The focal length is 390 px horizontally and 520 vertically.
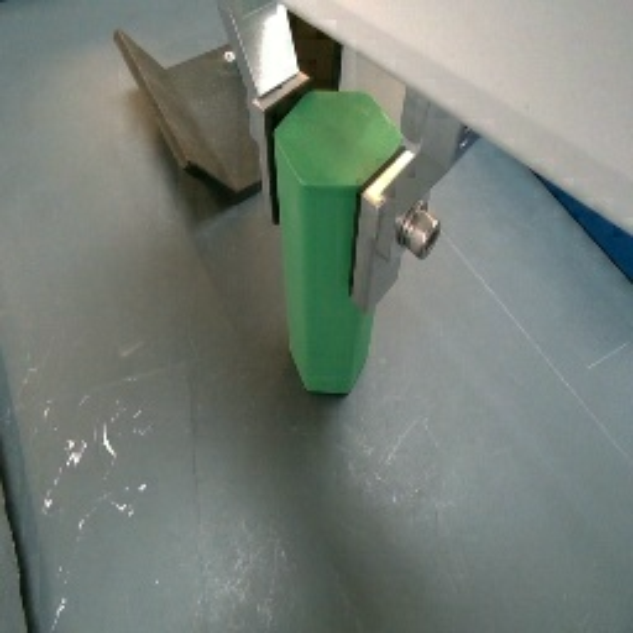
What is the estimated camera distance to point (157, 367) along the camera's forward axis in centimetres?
19.9

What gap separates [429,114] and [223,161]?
0.182 meters

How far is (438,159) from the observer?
0.102 m

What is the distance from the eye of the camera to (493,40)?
2.49 inches

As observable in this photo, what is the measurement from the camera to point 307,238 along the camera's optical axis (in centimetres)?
13.2

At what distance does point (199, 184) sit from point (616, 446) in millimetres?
260

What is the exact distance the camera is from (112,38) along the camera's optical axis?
1.059ft

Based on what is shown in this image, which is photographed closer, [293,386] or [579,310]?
[293,386]

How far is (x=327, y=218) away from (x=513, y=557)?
0.138 meters

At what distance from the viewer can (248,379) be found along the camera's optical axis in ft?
0.648

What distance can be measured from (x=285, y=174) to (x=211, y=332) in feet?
0.333

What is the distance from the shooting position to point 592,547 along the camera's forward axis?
16.9 centimetres

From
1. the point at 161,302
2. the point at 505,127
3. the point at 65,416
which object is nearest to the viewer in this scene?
the point at 505,127

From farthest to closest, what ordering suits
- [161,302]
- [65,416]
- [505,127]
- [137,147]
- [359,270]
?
[137,147] > [161,302] > [65,416] > [359,270] > [505,127]

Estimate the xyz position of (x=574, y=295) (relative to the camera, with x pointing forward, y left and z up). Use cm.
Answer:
(22.6, -15.7, 0.9)

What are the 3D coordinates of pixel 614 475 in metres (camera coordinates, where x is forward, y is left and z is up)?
(0.182, -0.145, -0.057)

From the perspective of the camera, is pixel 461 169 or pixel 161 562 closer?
pixel 161 562

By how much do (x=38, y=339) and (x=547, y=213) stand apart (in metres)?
0.311

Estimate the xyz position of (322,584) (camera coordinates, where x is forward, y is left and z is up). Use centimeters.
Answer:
(16.0, -0.6, -8.4)

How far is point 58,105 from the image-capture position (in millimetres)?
284

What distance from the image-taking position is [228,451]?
0.182 metres

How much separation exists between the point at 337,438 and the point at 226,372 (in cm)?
6.2

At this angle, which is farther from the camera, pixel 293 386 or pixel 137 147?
pixel 137 147
